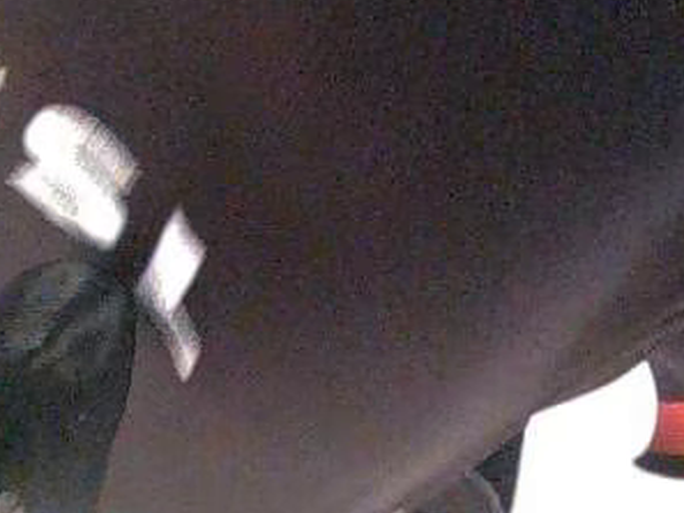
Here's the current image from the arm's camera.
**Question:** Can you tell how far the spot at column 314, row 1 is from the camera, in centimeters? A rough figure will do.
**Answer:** 8 centimeters or so.

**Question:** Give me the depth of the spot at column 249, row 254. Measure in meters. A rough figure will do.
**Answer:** Its depth is about 0.10 meters.

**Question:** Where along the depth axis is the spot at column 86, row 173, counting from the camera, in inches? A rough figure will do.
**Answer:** That's 4 inches.

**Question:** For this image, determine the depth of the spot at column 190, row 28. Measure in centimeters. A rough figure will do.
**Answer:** Close to 8 centimeters.

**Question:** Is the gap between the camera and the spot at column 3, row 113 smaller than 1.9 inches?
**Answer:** nope

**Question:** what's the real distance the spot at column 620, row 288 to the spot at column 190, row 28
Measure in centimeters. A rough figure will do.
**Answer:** It comes to 5 centimeters.

